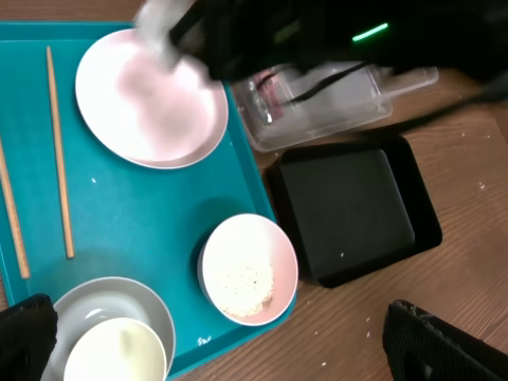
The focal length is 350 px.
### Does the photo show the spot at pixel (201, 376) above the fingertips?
no

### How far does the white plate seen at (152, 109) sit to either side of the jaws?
left 3.3 inches

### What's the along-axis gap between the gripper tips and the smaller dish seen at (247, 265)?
10.2 inches

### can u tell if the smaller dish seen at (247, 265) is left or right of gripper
right

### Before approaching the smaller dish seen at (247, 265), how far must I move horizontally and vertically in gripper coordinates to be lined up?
right 1.2 inches, down 7.4 inches

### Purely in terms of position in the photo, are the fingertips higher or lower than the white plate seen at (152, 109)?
lower

